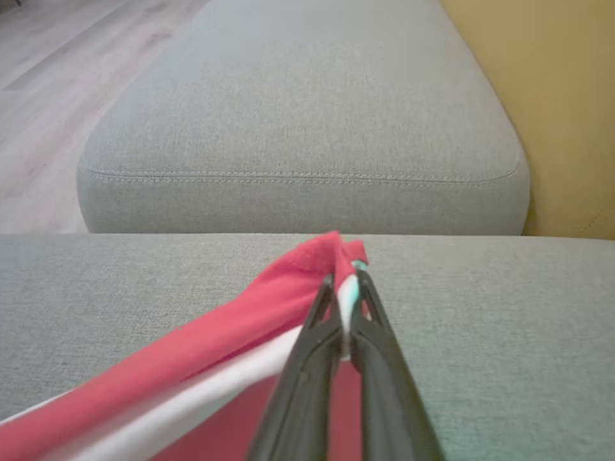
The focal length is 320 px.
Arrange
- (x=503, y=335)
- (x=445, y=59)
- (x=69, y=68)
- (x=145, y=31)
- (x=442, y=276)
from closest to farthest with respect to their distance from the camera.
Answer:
(x=503, y=335) < (x=442, y=276) < (x=445, y=59) < (x=69, y=68) < (x=145, y=31)

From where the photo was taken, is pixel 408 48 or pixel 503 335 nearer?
pixel 503 335

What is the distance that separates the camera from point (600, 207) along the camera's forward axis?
0.998 ft

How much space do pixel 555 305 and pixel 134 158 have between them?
417mm

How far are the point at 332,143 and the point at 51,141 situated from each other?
1090 mm

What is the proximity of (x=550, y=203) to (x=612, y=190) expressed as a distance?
0.223 feet

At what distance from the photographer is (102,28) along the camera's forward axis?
5.704 ft

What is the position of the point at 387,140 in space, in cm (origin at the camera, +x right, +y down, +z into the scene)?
(8.8, -9.9, 35.0)

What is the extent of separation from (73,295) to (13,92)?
5.159 ft

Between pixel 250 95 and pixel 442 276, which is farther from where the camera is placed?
pixel 250 95

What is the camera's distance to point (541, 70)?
383 mm

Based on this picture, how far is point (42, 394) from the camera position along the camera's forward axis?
0.541 ft

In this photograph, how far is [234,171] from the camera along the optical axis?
0.357 m

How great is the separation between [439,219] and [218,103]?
11.46 inches

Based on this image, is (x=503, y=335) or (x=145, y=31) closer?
(x=503, y=335)

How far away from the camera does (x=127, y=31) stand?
1.681 metres

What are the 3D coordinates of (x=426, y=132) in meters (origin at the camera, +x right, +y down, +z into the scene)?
(0.135, -0.111, 0.354)

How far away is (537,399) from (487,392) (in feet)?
0.087

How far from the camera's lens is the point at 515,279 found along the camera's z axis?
20.1cm

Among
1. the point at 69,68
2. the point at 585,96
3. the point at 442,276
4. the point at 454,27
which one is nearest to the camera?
the point at 442,276

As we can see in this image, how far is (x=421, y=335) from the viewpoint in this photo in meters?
0.173

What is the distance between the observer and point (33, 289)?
0.215m

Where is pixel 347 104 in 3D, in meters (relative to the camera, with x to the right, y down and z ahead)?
(0.048, -0.148, 0.382)
